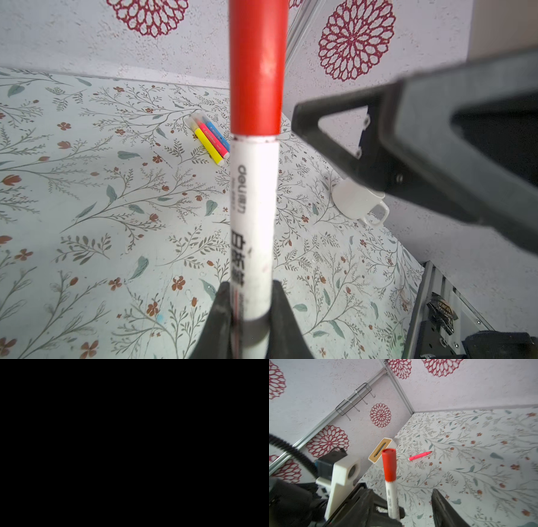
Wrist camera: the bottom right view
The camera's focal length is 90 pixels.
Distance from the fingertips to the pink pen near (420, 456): 36.8 centimetres.
